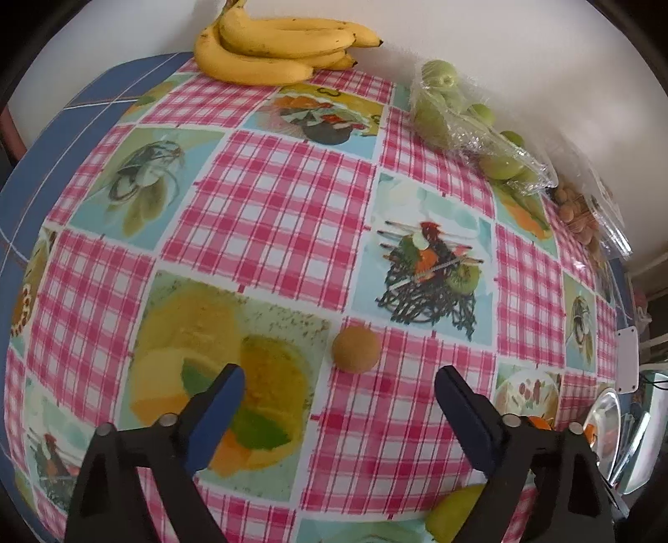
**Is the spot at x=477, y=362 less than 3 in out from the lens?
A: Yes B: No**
B: No

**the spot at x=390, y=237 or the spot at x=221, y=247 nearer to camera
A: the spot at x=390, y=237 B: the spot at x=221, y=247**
B: the spot at x=221, y=247

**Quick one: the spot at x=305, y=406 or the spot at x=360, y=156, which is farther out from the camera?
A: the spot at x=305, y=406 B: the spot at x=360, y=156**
B: the spot at x=360, y=156

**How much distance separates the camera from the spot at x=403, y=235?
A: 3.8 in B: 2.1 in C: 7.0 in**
C: 7.0 in

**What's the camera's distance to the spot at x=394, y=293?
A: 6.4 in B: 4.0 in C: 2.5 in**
A: 6.4 in

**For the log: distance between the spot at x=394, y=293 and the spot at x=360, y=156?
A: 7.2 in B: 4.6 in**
B: 4.6 in

